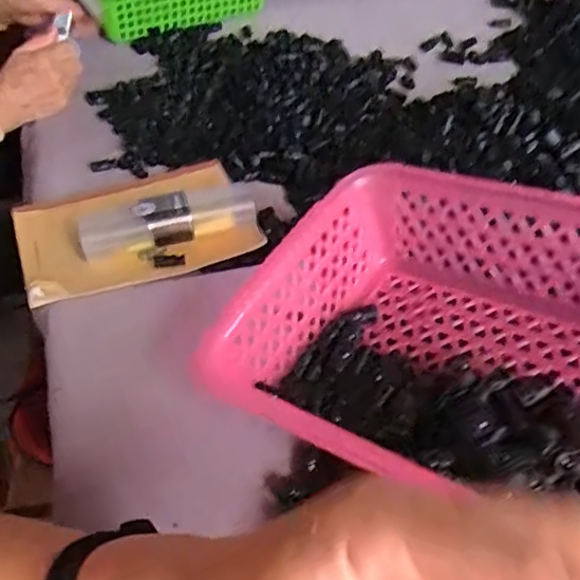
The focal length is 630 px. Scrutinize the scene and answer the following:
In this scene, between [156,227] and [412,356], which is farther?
[156,227]

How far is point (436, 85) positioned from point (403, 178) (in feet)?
1.351

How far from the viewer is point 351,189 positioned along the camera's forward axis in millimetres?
468

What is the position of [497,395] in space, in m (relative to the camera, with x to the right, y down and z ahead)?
(0.123, 0.063, 0.385)

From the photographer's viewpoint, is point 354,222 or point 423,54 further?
point 423,54

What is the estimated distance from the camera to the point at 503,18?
37.72 inches

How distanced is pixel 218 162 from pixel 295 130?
89mm

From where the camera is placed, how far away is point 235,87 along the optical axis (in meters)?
0.721

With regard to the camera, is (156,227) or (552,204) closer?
(552,204)

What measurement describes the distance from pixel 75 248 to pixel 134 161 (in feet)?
0.521

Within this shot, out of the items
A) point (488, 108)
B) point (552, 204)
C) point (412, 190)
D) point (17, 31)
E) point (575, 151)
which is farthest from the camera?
point (17, 31)

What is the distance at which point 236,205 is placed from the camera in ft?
1.845

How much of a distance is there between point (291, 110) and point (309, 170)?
0.087 m

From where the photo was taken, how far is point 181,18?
35.55 inches

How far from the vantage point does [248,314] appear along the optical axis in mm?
411

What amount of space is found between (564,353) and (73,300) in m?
0.361

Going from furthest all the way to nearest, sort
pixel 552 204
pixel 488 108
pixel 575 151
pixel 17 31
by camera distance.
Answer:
pixel 17 31 → pixel 488 108 → pixel 575 151 → pixel 552 204

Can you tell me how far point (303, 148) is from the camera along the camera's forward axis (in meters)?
0.667

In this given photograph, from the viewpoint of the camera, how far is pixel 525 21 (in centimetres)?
93.1

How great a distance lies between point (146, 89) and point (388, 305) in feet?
1.515

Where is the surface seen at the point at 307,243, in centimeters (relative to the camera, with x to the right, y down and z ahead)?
(1.2, -3.2, 44.0)

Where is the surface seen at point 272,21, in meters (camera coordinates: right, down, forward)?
(-0.027, -0.373, 0.906)

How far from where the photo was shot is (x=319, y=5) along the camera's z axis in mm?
959
